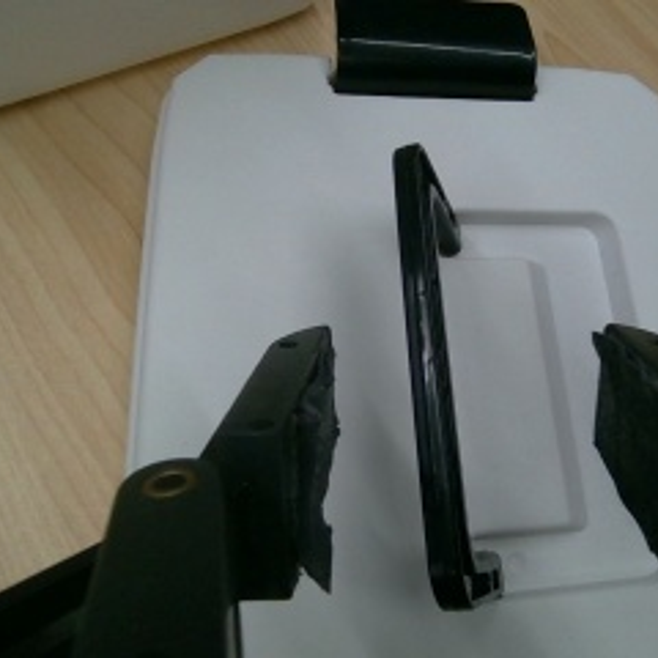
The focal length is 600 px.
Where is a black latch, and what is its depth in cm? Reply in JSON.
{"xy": [434, 47], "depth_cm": 19.1}
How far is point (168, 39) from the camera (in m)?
0.216
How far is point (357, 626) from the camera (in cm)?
14.0
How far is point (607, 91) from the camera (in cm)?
21.0
